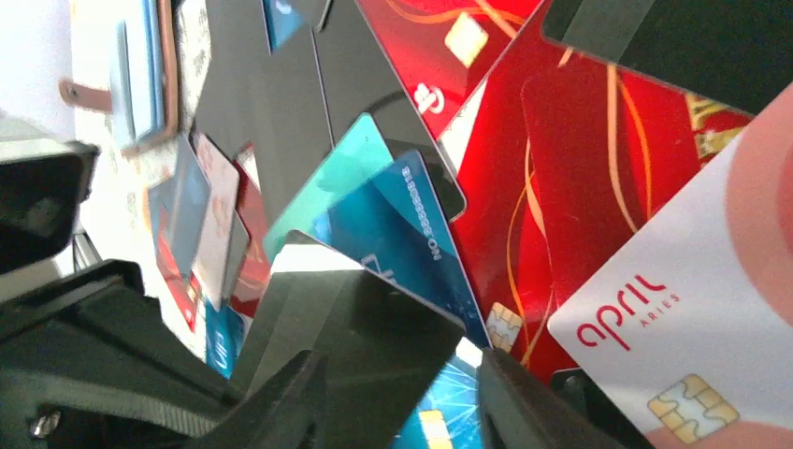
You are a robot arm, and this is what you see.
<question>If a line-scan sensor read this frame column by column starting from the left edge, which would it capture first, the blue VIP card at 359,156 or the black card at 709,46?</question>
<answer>The blue VIP card</answer>
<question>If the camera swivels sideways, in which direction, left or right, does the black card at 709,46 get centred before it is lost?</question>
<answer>Right</answer>
